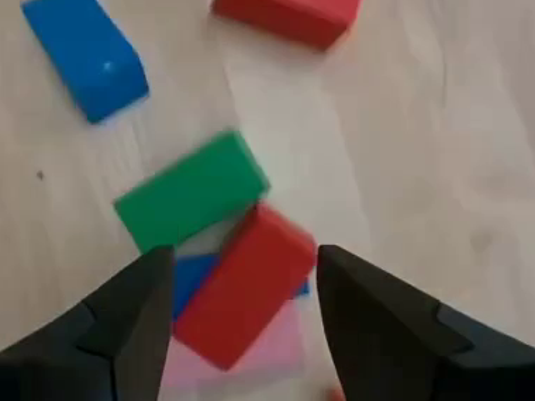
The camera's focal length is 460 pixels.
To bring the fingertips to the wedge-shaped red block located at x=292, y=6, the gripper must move 2.7 centimeters right, 5.9 centimeters up and 11.1 centimeters forward.
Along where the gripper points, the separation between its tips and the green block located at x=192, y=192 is 8.0 centimeters.
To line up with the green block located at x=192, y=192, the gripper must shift left.
